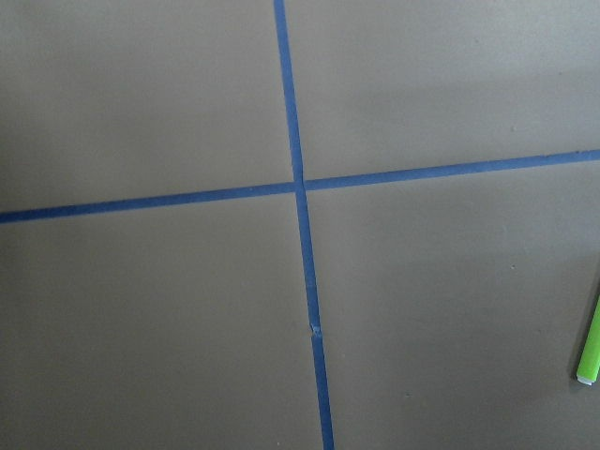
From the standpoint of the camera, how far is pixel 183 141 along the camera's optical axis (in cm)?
40.0

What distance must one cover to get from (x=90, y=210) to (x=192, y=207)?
0.303 feet

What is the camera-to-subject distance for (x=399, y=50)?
0.41 m

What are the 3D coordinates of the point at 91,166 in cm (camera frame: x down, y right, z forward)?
(-5.6, -19.0, 39.7)

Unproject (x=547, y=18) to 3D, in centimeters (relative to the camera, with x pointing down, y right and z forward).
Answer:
(-19.9, 23.5, 41.3)

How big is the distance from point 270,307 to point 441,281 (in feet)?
0.52

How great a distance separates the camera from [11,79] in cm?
39.6

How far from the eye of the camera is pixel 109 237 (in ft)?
1.30

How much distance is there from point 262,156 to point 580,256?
1.023 feet

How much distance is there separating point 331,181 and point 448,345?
186 mm

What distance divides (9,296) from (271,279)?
0.24m

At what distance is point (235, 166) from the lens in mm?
401

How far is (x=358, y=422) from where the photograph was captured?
399mm

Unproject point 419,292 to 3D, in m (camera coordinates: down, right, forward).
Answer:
(0.060, 0.110, 0.403)

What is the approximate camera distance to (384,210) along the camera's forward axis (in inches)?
15.90

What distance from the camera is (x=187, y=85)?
1.315 ft

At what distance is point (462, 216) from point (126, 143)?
31.7 centimetres

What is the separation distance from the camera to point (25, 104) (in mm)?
396
